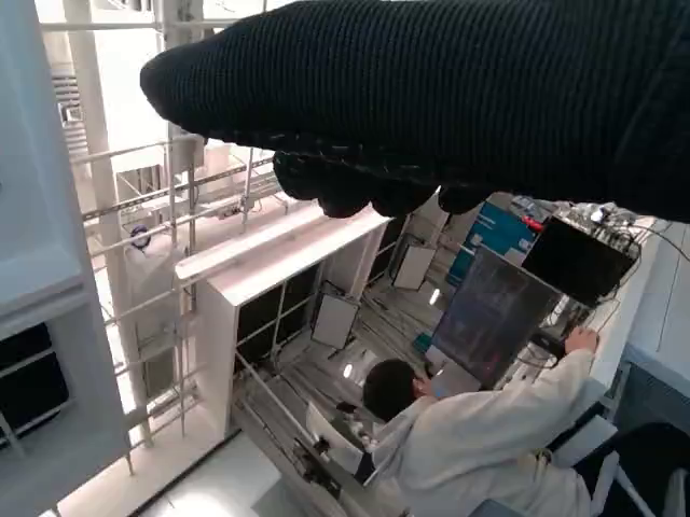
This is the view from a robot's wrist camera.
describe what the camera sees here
A tilted view of a bright lab-like workspace with a dark ribbed glove-like shape across the top, white frames and rods, and a person in a light top reaching toward a desk with monitors and cables.
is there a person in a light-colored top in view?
Yes, someone in a light-colored top is in the lower part of the image.
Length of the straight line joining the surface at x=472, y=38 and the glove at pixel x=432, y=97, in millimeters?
9
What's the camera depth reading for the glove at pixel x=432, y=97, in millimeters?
60
